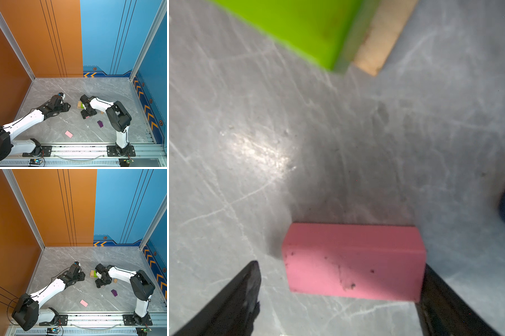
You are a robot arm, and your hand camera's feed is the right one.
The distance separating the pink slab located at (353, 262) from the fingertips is 2 centimetres.
